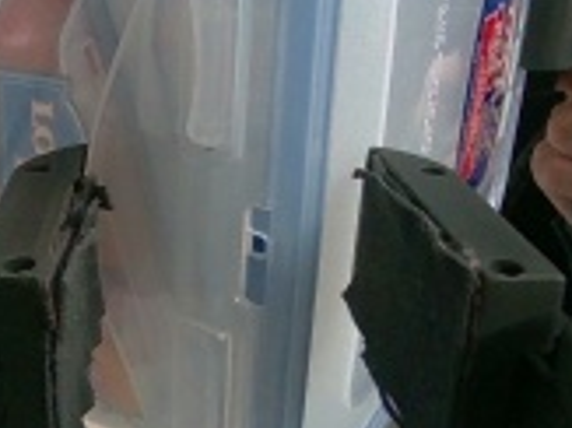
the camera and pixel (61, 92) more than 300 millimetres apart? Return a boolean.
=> false
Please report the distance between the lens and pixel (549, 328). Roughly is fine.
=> Close to 80 millimetres.
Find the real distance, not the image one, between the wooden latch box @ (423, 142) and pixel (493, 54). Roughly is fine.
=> I can't spot any wooden latch box.
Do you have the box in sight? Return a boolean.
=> true
